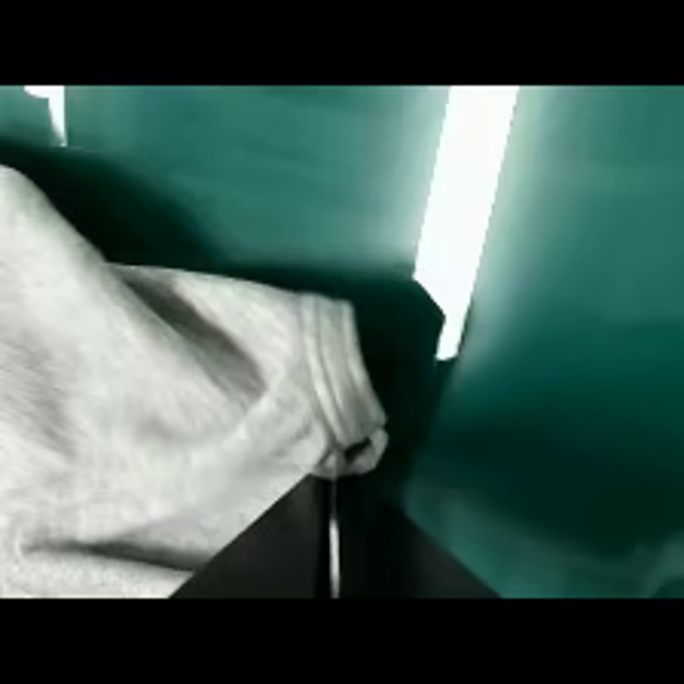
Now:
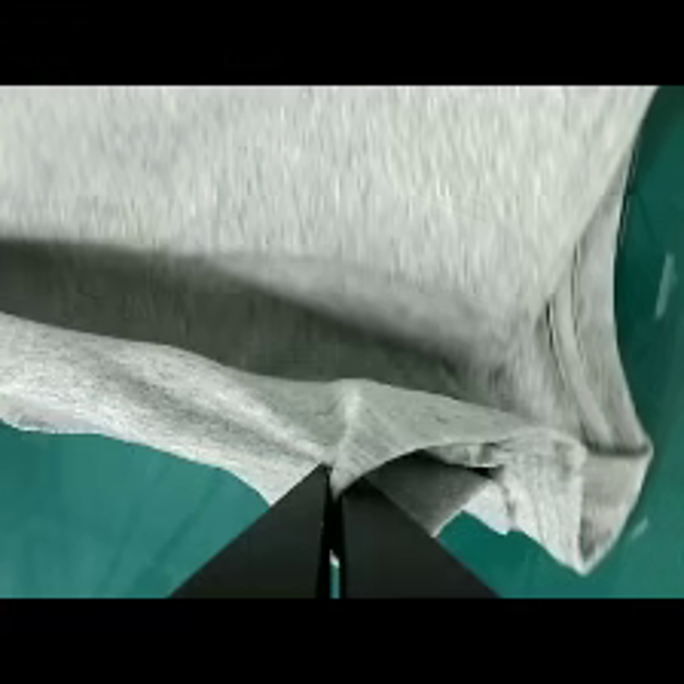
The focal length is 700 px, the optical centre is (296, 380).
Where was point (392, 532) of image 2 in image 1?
on the gripper
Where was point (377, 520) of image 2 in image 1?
on the gripper
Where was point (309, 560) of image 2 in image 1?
on the gripper
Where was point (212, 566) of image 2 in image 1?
on the gripper
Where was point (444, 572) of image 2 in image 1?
on the gripper
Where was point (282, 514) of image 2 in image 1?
on the gripper
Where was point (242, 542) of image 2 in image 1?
on the gripper
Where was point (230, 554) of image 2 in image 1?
on the gripper
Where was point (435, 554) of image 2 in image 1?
on the gripper
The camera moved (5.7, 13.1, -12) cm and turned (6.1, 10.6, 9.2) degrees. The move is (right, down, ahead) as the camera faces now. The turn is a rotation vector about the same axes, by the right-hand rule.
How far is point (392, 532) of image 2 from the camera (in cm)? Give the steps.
In image 1: it moves with the camera, so can't triangulate
Depth ≈ 12.7 cm
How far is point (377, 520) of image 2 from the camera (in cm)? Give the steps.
In image 1: it moves with the camera, so can't triangulate
Depth ≈ 13.3 cm
